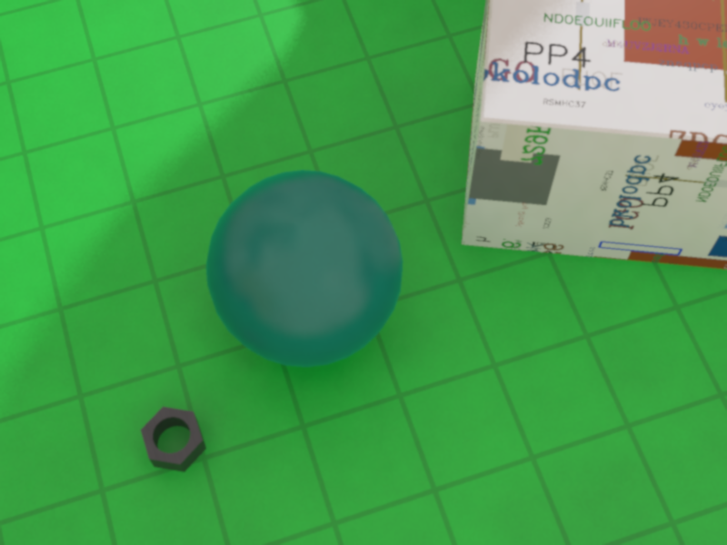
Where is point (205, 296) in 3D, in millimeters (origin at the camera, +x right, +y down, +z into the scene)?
(-50, 8, 347)

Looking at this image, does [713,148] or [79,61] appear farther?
[79,61]

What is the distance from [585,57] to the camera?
0.298 m

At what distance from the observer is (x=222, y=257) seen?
30.1 cm

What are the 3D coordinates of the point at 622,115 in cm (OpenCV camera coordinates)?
(6.8, -4.1, 29.0)

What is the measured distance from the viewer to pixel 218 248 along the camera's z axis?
303mm

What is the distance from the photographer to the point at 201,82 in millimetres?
383

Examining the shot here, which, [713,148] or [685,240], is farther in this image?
[685,240]

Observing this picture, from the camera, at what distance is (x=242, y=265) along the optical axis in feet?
0.969

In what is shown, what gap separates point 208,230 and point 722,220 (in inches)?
6.28

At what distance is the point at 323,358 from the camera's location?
308 mm

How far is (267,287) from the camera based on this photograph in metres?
0.292

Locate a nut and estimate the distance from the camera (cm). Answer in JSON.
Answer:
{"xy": [165, 422], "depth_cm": 32.3}

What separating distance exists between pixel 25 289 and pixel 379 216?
0.121 m

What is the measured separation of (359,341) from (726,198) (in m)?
0.111

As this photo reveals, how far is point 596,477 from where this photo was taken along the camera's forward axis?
0.320 m

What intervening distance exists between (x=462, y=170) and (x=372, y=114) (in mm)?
37

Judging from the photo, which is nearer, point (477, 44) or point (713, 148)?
point (713, 148)
